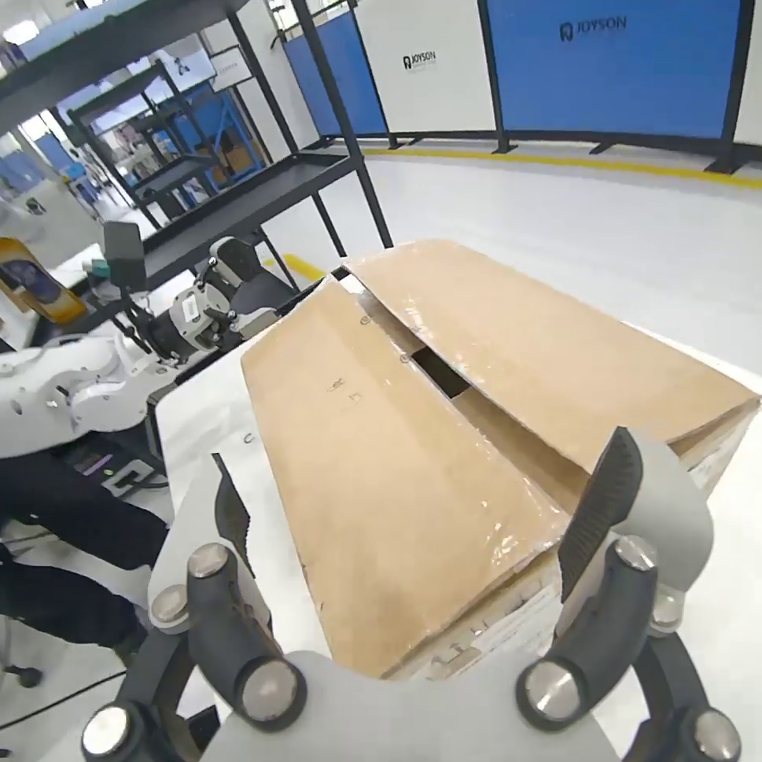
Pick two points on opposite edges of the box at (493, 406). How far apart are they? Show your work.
True size: about 23.3 cm
Edge pixels: (307, 581), (596, 310)
Apparent size = sqrt((596 - 307)^2 + (581 - 310)^2) = 396 px
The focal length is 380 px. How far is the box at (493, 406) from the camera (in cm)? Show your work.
Depth = focal length * true size / apparent size = 380 * 23.3 / 396 = 22.4 cm
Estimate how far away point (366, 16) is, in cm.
266.1
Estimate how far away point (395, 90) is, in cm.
296.6
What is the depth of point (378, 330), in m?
0.291
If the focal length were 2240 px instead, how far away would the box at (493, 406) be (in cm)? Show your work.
Depth = focal length * true size / apparent size = 2240 * 23.3 / 396 = 131.8 cm
